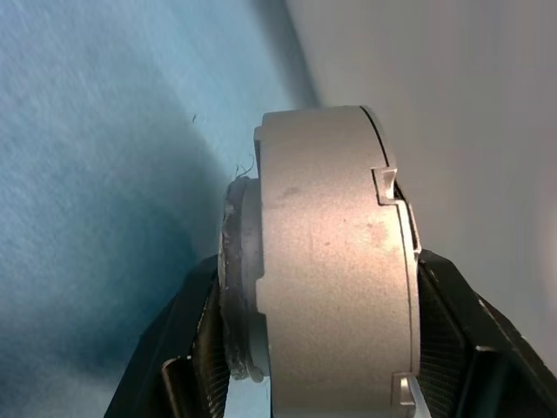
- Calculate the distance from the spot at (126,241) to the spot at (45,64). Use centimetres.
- About 5.5 centimetres apart.
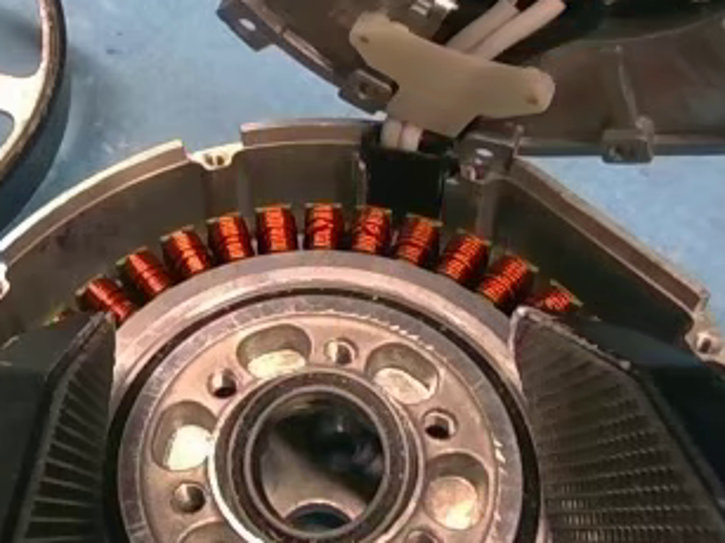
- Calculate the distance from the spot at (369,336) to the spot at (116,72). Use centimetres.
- About 10.4 centimetres apart.
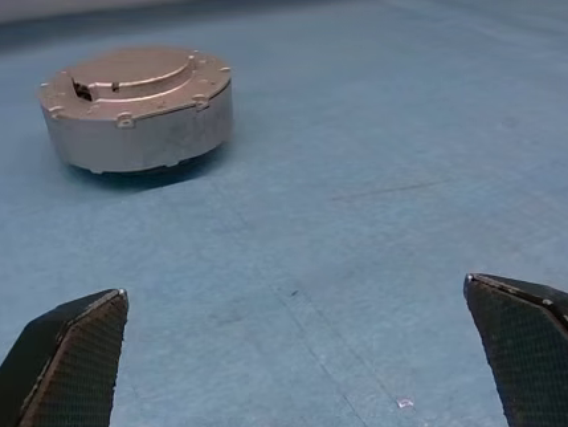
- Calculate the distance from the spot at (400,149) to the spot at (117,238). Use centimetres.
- About 17.4 centimetres apart.
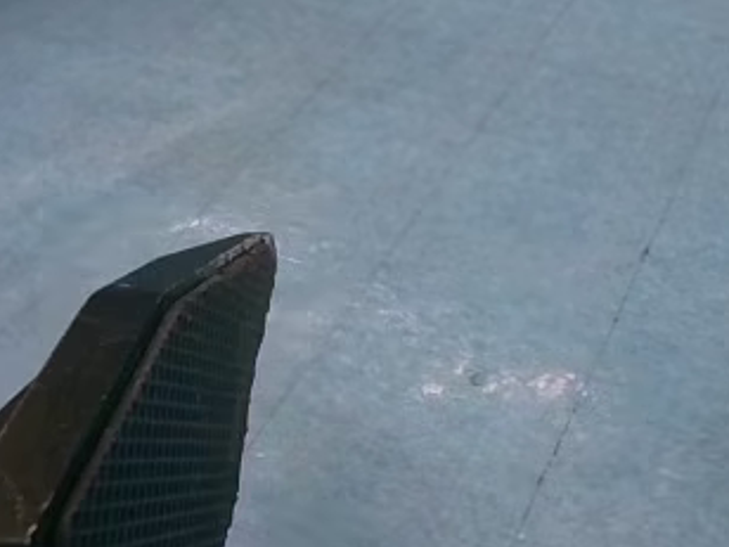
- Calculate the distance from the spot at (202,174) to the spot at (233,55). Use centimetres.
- About 3.7 centimetres apart.
